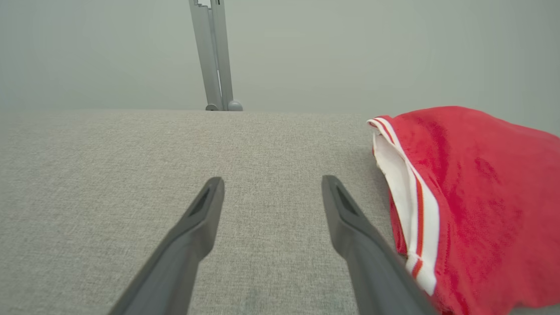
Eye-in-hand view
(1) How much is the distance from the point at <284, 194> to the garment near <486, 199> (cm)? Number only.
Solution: 14.5
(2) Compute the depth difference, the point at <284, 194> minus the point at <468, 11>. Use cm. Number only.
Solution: -31.5
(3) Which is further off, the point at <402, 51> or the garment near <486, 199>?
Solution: point at <402, 51>
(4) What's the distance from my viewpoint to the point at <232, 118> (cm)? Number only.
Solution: 35.2
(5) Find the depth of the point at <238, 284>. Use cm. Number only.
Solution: 15.9
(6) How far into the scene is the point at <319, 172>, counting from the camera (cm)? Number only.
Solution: 25.0
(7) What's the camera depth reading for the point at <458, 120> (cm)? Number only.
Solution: 21.4
